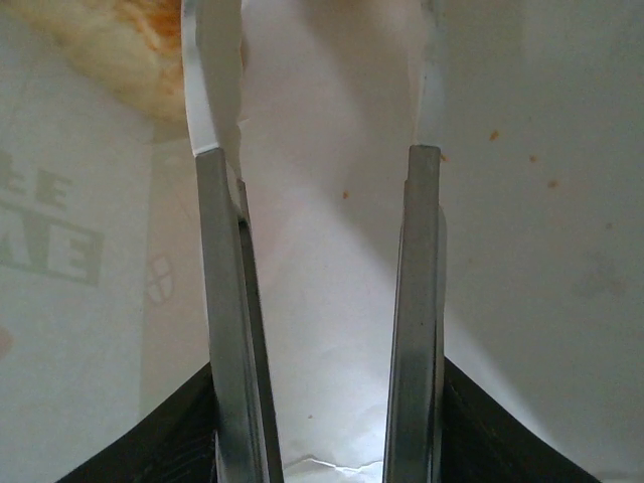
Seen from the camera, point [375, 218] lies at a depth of 175 mm.
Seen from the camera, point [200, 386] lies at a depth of 81 mm.
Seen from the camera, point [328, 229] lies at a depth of 184 mm.
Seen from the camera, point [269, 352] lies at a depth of 200 mm.
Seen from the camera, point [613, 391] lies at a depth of 140 mm.
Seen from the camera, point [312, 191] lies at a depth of 187 mm.
